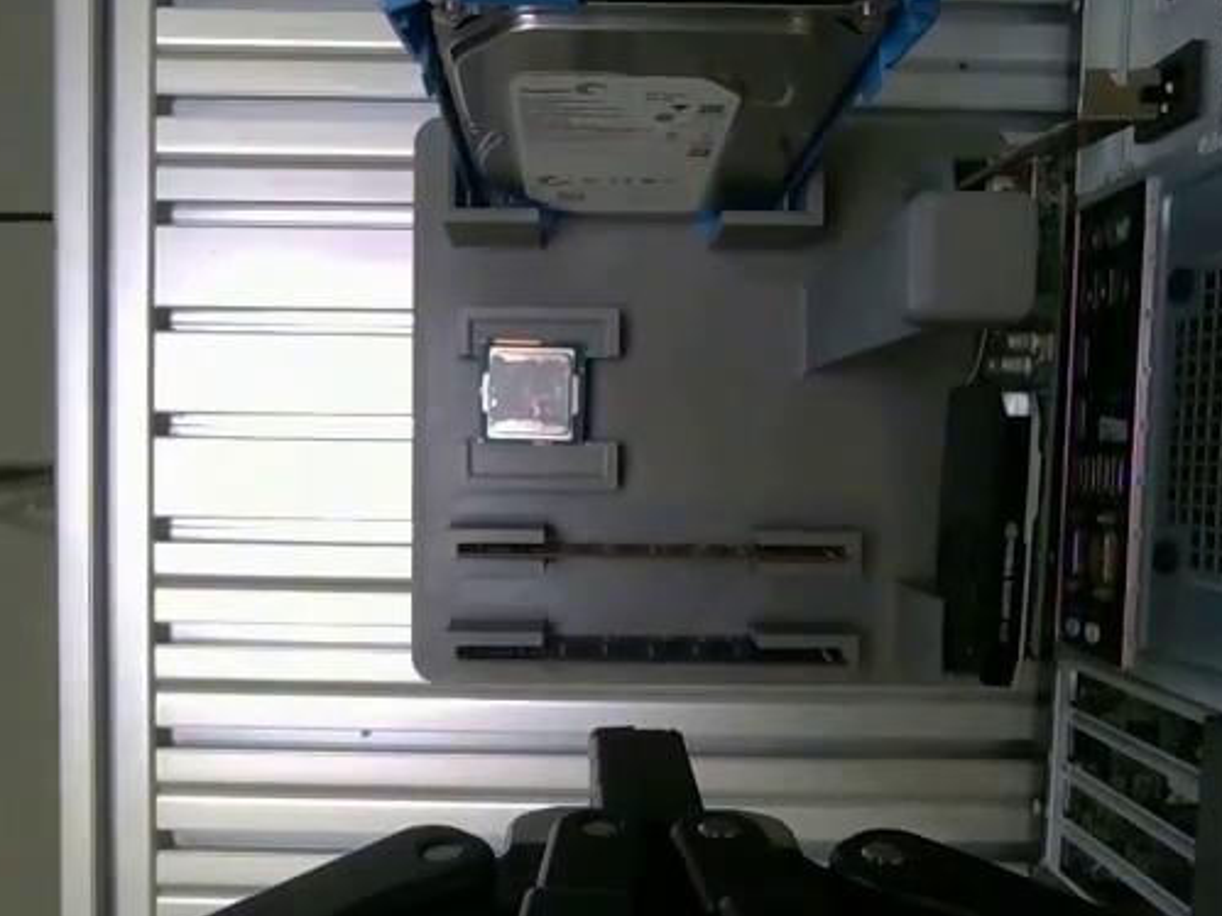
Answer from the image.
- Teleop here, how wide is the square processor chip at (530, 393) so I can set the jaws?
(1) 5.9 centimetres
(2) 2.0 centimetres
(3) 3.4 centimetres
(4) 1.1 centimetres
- (3)
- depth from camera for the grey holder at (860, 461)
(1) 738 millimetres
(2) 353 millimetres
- (2)
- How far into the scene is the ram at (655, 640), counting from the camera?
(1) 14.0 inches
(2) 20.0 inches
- (1)
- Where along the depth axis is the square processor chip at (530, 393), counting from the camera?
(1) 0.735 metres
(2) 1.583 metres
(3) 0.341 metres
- (3)
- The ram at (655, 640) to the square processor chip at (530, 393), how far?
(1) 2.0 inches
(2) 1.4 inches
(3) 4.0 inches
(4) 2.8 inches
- (3)
